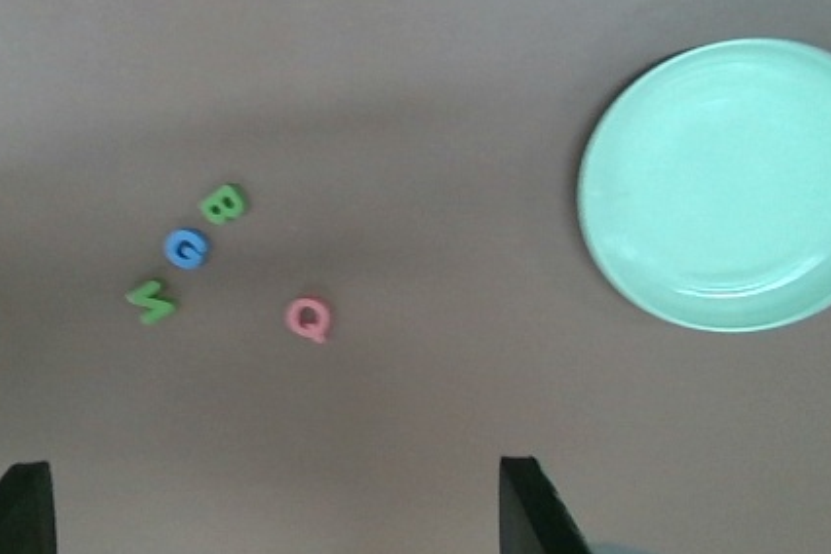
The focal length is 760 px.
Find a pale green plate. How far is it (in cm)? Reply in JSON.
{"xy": [744, 184], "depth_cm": 51.7}
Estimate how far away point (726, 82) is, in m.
0.51
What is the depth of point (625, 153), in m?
0.53
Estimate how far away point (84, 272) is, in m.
0.63
